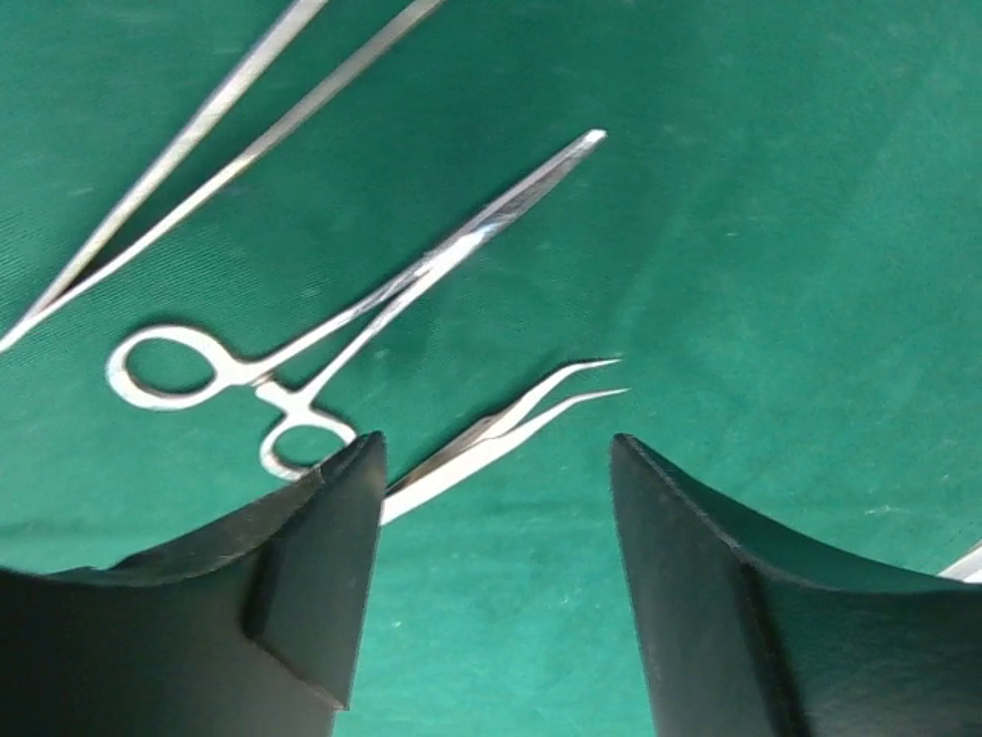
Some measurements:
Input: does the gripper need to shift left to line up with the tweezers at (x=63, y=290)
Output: yep
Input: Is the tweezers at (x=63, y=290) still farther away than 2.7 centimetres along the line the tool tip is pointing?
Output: nope
